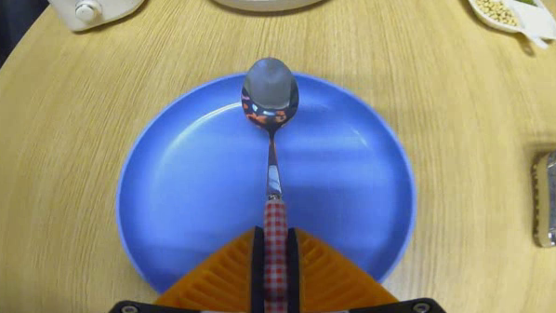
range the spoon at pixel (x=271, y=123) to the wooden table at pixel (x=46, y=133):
26 centimeters.
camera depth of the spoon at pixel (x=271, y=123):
19 centimeters.
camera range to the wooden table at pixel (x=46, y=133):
26 centimeters.
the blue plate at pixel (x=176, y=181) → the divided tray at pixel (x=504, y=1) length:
46 centimeters.
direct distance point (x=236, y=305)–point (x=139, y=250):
13 centimeters.
